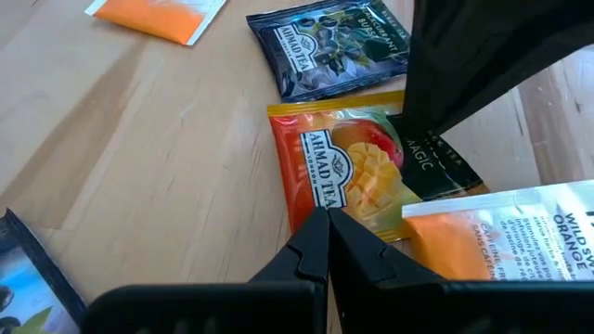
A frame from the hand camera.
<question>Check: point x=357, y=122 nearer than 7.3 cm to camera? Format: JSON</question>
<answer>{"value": false}</answer>
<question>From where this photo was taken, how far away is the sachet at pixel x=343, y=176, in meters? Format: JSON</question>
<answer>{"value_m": 0.096}</answer>
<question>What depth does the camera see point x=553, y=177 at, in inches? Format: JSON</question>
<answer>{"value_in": 3.9}</answer>
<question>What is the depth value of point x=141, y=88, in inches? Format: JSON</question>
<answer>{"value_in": 4.4}</answer>
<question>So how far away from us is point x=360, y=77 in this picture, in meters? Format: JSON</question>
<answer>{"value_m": 0.117}</answer>
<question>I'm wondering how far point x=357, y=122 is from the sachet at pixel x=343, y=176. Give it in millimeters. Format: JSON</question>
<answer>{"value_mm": 21}</answer>
